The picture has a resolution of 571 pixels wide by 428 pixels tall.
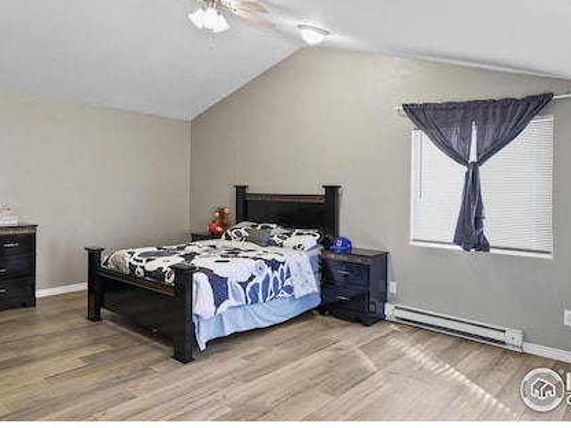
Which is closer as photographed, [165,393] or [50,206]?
[165,393]

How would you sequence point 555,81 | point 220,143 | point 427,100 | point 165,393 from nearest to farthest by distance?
point 165,393 < point 555,81 < point 427,100 < point 220,143

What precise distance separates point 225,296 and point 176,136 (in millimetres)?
3536

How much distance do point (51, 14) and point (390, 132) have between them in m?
3.28

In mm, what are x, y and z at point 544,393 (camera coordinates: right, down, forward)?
(1699, 1185, 3123)

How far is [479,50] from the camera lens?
2.86 metres

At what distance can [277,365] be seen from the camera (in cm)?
330

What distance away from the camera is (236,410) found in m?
2.58

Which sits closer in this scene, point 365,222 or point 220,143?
point 365,222

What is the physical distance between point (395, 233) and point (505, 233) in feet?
3.21

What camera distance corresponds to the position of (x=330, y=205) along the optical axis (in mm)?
4918

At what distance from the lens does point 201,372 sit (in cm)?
311

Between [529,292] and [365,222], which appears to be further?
[365,222]

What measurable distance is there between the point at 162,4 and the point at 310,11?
1881mm

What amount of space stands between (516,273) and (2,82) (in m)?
5.23

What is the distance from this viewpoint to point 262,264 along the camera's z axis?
3949mm

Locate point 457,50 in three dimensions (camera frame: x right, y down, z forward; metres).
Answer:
(1.10, -1.06, 3.00)

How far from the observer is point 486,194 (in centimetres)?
406

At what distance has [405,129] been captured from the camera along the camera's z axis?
4.49 metres

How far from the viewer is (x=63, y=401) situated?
2579 millimetres

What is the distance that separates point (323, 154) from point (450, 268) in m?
1.80

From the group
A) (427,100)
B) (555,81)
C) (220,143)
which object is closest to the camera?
(555,81)

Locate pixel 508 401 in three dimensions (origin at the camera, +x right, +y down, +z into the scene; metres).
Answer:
(1.36, 1.15, 2.89)
